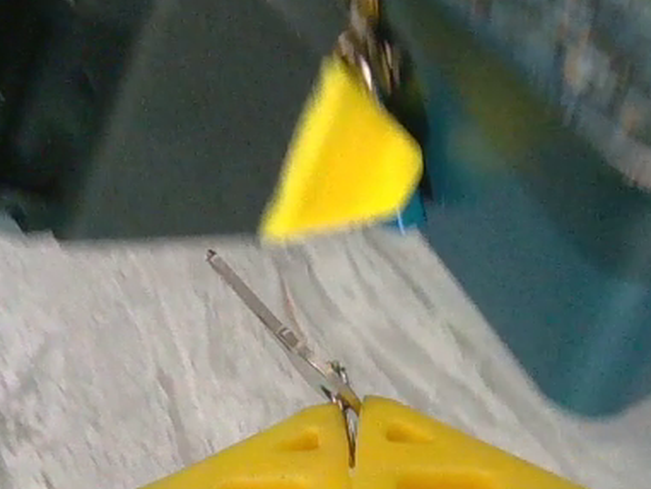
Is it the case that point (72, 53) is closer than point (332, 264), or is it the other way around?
point (72, 53)

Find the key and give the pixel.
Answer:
(279, 327)

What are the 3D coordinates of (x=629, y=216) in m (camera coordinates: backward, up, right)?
(-0.094, 0.004, 0.044)

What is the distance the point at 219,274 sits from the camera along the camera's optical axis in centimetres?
26.6

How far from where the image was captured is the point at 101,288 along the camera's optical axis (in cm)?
29.5

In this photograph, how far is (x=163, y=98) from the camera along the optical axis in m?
0.114

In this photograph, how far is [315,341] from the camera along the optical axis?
0.235 metres

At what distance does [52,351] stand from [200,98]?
21.4cm

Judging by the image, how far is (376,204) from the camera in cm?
14.2

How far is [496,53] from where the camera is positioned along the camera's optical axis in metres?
0.109

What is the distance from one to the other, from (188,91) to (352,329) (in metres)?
0.132

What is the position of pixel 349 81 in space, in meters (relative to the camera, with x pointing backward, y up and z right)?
(-0.120, 0.030, 0.004)

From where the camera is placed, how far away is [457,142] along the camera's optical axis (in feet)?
0.448

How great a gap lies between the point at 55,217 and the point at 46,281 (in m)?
0.209

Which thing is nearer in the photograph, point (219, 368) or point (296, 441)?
point (296, 441)

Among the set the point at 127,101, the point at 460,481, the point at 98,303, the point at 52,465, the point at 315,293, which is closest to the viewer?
the point at 460,481

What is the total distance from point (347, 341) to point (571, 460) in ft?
0.260

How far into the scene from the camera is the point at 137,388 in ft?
0.862
